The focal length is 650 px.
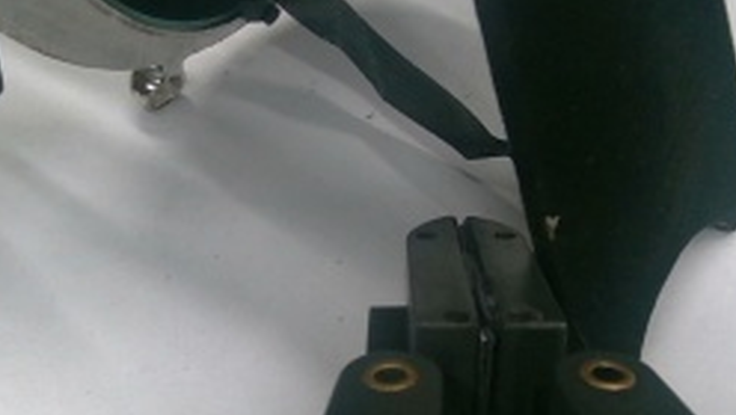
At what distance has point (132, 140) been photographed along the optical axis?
0.15 m

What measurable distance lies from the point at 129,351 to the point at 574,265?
82mm

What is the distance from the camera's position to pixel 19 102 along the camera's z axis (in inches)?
6.29

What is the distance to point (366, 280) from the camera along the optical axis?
4.95 inches

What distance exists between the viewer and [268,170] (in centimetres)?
14.3

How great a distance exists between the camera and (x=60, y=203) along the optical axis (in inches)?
5.56

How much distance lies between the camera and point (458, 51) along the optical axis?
0.16 m

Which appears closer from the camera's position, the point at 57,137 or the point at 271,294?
the point at 271,294

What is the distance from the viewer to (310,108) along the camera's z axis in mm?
153

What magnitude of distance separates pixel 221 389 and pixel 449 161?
2.63 inches

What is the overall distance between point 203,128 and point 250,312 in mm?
50

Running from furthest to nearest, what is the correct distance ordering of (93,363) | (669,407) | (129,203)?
(129,203), (93,363), (669,407)

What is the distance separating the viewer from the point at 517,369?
0.07 m

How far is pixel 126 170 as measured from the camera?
14.5 centimetres

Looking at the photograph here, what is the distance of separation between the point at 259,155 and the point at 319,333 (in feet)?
0.15

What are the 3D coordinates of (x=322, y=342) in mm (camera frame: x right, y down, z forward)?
(-8, 25, 119)

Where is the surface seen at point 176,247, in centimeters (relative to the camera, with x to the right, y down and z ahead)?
(-3.9, 0.8, 13.3)

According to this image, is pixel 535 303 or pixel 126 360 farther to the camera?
pixel 126 360

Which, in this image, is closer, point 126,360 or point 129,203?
point 126,360

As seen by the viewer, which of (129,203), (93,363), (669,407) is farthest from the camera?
(129,203)

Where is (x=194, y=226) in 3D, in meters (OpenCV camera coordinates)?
(-0.036, 0.004, 0.135)

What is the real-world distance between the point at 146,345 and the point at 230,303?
0.02m

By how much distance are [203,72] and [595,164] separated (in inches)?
4.26
